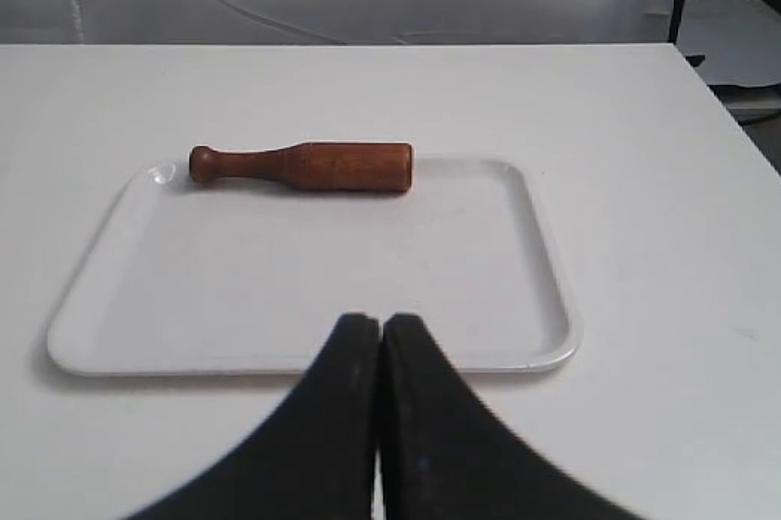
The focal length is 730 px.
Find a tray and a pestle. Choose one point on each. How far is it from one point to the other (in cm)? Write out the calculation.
Tray: pixel (310, 273), depth ≈ 42.1 cm
Pestle: pixel (301, 166), depth ≈ 48.8 cm
Offset across the image ≈ 6.6 cm
Depth offset = 48.8 − 42.1 = 6.7 cm
Total distance = √(offset across the image² + depth offset²) = √(6.6² + 6.7²) = 9.4 cm
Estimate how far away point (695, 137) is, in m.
0.555
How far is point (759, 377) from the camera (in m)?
0.357
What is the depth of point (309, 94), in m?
0.622
